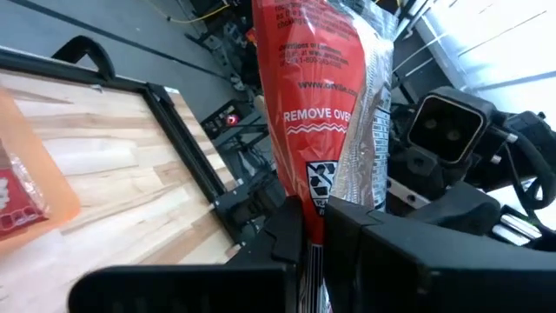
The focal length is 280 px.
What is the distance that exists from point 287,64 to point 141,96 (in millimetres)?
699

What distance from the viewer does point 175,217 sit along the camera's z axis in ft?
1.780

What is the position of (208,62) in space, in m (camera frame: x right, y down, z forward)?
(-1.241, -1.671, 4.824)

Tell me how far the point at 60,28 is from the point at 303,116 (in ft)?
8.770

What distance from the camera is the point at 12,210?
27.1cm

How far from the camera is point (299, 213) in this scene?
0.084m

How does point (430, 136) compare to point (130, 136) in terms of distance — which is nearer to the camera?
point (430, 136)

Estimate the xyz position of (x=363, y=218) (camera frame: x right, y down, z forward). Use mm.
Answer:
(21, 15, 72)

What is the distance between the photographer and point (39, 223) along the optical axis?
287 mm

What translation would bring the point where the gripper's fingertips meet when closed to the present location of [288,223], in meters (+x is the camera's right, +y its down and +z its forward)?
(-0.008, -0.002, -0.032)

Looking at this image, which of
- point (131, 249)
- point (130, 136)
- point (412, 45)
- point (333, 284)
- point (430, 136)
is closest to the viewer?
point (333, 284)

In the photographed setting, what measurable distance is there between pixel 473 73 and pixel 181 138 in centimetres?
461.8

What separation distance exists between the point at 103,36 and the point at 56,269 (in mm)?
2799

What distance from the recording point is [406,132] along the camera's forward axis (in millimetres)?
231

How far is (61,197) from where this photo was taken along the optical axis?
0.985ft

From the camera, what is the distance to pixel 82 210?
387 mm

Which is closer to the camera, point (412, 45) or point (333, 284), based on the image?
point (333, 284)

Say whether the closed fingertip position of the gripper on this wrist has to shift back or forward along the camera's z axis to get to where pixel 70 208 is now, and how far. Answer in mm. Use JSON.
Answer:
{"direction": "forward", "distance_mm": 189}

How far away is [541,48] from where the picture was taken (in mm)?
3117

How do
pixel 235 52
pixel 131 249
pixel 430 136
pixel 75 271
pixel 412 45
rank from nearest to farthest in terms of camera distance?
pixel 430 136
pixel 75 271
pixel 131 249
pixel 412 45
pixel 235 52

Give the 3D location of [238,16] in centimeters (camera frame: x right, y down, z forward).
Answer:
(-67.8, -232.5, 454.3)

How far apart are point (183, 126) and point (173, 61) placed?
3.236m

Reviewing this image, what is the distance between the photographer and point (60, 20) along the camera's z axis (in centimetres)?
207.7

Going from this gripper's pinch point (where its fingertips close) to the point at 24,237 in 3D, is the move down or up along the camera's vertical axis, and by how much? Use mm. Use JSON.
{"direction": "down", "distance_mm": 58}

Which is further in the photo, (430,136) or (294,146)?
(430,136)

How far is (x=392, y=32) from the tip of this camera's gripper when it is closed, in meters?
0.095

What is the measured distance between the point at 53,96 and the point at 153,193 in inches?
8.81
